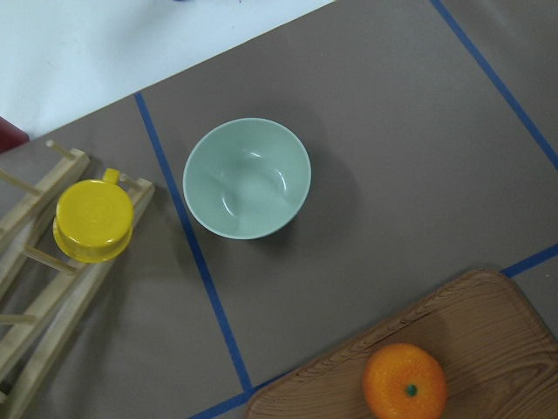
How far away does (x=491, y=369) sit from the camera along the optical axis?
1.187 ft

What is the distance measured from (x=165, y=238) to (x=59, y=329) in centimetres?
13.7

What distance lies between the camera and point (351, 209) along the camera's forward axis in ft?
1.39

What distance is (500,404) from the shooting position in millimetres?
354

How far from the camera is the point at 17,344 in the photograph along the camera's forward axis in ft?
1.31

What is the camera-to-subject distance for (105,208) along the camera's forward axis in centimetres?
35.5

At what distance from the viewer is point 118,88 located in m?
0.53

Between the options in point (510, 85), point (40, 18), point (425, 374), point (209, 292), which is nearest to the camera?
point (425, 374)

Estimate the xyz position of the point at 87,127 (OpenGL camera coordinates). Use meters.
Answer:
(-0.225, 0.099, -0.476)

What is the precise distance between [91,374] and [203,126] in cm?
28.3

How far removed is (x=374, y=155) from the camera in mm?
436

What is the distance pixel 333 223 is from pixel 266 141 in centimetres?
11.1

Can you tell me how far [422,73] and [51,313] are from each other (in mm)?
473

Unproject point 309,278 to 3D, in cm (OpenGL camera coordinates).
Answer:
(3.0, -6.6, -40.7)

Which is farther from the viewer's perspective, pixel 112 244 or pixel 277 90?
pixel 277 90

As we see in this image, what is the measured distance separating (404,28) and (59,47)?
47.1cm

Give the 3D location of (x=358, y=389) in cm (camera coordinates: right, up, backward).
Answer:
(7.1, -16.0, -36.5)

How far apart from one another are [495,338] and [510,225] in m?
0.11

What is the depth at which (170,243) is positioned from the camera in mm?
429

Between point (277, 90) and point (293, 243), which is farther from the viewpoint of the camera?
point (277, 90)

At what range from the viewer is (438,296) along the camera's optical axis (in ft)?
1.26

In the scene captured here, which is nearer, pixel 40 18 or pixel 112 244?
pixel 112 244

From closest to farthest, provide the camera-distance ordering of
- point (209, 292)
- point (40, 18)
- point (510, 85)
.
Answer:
point (209, 292) → point (510, 85) → point (40, 18)
